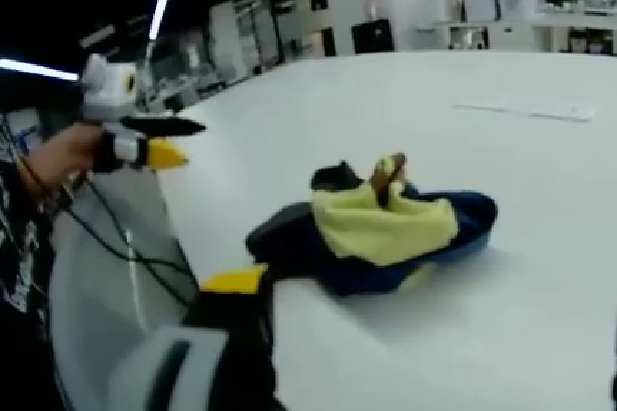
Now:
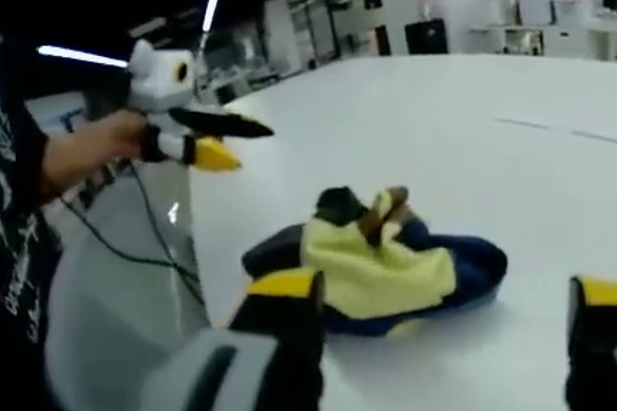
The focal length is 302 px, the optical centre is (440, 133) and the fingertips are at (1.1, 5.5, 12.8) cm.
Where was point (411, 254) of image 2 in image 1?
[420, 204]
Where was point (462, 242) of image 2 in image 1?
[455, 196]
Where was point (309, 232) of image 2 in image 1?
[323, 197]
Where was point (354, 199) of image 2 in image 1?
[351, 172]
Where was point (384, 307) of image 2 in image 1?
[403, 251]
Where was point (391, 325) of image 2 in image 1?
[404, 275]
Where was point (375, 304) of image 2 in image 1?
[396, 249]
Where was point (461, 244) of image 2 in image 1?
[454, 197]
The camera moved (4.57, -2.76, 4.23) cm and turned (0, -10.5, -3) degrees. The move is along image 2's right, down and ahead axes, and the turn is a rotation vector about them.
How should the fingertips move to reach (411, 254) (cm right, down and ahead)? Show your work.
Match in image 1: (420, 204)
Lens distortion: small
Without the rotation = (420, 204) rotated by (0, 10.5, 3) degrees = (472, 205)
Disparity in x = 472 - 411 = 61 px
Pixels from centre = 472 - 440 = 32 px
Depth = (focal length · move right - pixels from centre · move ahead) / disparity = (302 · 4.57 - 32 · 4.23) / 61 = (1380.14 - 135.36) / 61 = 1244.78 / 61 = 20.4 cm
Right of the camera ≈ -2.1 cm
Down from the camera ≈ 8.6 cm
Offset = (right, down, depth) - fingertips = (-2.1, 8.6, 20.4) - (1.1, 5.5, 12.8) = (-3.2, 3.1, 7.6) cm
Between the fingers? no
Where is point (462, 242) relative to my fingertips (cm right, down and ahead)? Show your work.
Match in image 1: (455, 196)
Lens distortion: small
Without the rotation = (455, 196) rotated by (0, 10.5, 3) degrees = (508, 200)
Disparity in x = 508 - 462 = 46 px
Pixels from centre = 508 - 440 = 68 px
Depth = (focal length · move right - pixels from centre · move ahead) / disparity = (302 · 4.57 - 68 · 4.23) / 46 = (1380.14 - 287.64) / 46 = 1092.5 / 46 = 23.8 cm
Right of the camera ≈ 1.8 cm
Down from the camera ≈ 8.9 cm
Offset = (right, down, depth) - fingertips = (1.8, 8.9, 23.8) - (1.1, 5.5, 12.8) = (0.7, 3.4, 11.0) cm
Between the fingers? no
